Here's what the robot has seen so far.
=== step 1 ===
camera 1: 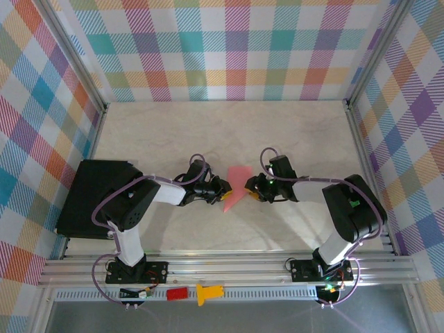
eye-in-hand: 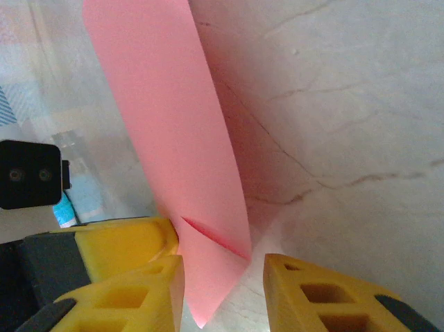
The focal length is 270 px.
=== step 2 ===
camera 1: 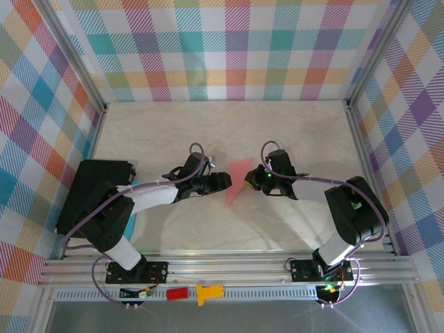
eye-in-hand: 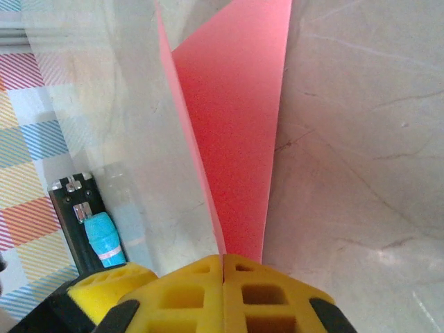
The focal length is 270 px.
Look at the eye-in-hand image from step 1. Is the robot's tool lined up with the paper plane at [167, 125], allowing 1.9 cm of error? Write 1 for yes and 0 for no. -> 0
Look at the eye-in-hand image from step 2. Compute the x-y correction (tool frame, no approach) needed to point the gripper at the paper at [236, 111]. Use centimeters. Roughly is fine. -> Shift 1 cm to the right and 4 cm up.
